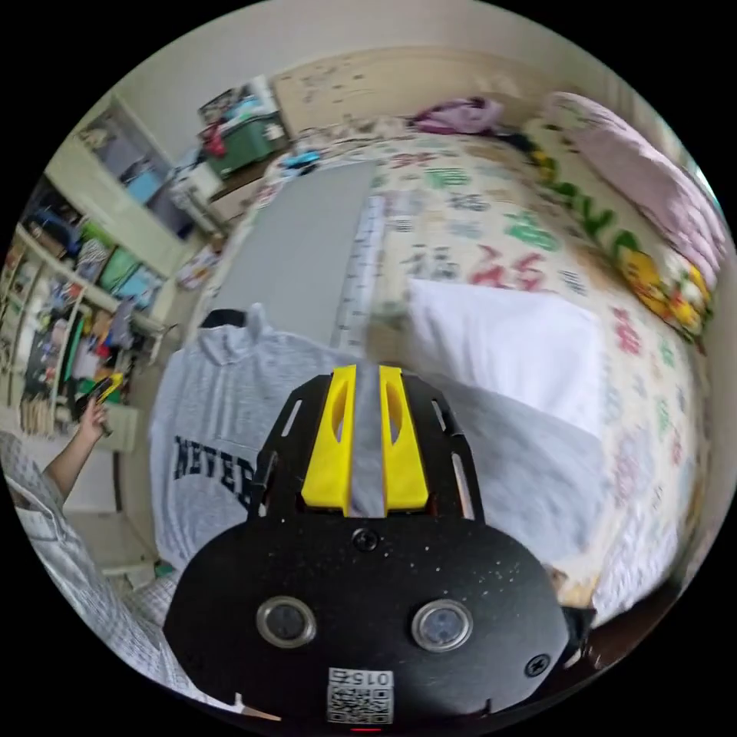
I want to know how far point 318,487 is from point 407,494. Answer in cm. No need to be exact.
3 cm
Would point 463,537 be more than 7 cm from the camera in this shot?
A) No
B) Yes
A
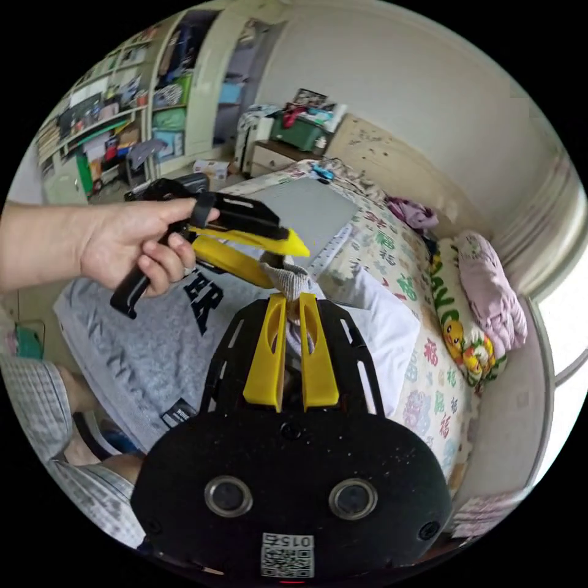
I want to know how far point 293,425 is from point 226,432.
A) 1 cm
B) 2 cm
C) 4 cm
B
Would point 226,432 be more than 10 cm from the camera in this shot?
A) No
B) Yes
A
